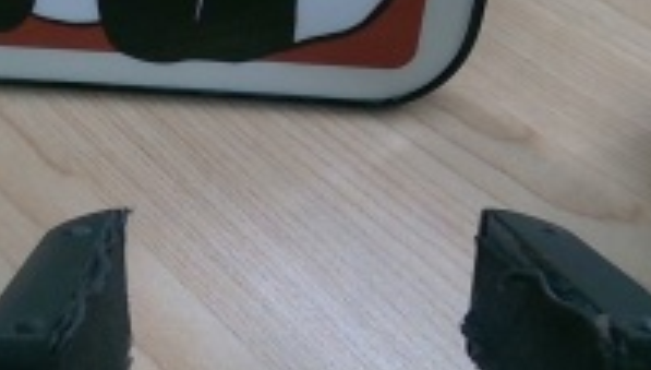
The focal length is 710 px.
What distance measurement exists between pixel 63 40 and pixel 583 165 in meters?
0.143

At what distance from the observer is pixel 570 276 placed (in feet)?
0.266

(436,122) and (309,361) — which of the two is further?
(436,122)

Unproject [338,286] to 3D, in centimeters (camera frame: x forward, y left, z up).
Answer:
(17.8, -0.3, -2.5)

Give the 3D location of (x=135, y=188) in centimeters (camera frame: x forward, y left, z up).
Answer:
(19.1, 5.2, -0.1)

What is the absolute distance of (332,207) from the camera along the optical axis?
0.188 m

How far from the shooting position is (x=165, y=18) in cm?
18.4

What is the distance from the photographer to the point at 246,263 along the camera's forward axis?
7.10 inches

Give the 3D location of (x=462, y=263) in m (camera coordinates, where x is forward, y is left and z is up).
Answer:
(0.181, -0.033, -0.020)

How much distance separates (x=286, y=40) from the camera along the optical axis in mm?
186

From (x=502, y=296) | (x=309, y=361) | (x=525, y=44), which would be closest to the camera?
(x=502, y=296)

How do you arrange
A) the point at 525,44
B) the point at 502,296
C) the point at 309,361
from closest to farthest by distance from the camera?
the point at 502,296
the point at 309,361
the point at 525,44

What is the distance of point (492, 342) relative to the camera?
0.308 feet

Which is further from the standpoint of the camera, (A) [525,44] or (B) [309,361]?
(A) [525,44]

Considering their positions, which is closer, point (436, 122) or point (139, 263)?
point (139, 263)

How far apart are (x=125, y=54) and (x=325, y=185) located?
2.57 inches

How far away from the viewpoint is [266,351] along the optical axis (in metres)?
0.170

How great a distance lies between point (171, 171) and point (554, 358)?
0.133m

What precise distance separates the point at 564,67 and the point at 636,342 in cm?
15.1

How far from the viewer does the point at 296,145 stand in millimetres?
197

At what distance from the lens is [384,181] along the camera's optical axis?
7.55 inches

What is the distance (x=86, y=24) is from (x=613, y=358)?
6.27 inches
